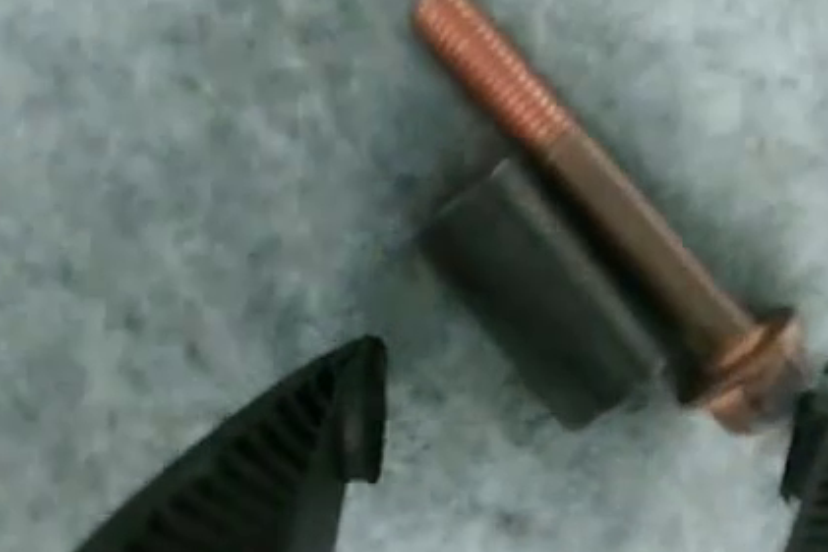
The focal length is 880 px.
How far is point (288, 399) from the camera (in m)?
0.105
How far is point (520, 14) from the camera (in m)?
0.127
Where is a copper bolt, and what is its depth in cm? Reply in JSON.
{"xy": [589, 187], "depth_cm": 11.8}
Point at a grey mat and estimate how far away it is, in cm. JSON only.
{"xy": [38, 26], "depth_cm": 12.1}
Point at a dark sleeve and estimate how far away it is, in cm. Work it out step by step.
Pixel: (539, 297)
Edge pixels: (468, 190), (626, 394)
Size in pixels = sqrt((626 - 468)^2 + (394 - 190)^2) = 258 px
Actual size ≈ 3.3 cm
Depth = focal length * actual size / size in pixels = 880 * 3.3 / 258 = 11.3 cm
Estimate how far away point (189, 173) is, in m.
0.121
